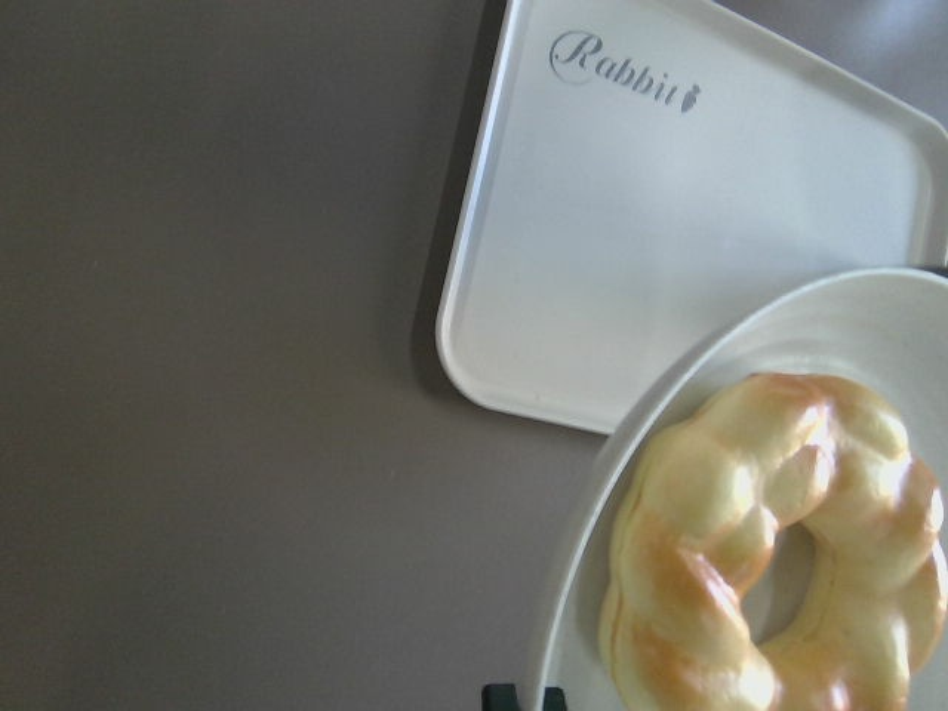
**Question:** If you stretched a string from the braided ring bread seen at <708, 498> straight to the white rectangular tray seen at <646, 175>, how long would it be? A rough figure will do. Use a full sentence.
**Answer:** The straight-line distance between the braided ring bread seen at <708, 498> and the white rectangular tray seen at <646, 175> is 226 millimetres.

